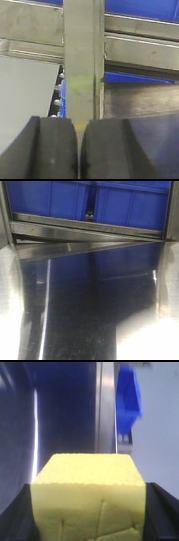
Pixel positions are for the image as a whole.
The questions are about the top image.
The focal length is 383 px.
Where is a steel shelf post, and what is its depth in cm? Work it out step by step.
Pixel: (83, 1)
Edge pixels: (63, 17), (104, 17)
Size in pixels = 104 - 63 = 41 px
Physical size ≈ 6.6 cm
Distance from the camera = focal length · physical size / size in pixels = 383 · 6.6 / 41 = 61.7 cm
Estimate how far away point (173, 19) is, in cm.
68.0
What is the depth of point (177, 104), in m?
0.519
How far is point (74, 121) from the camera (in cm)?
60.4
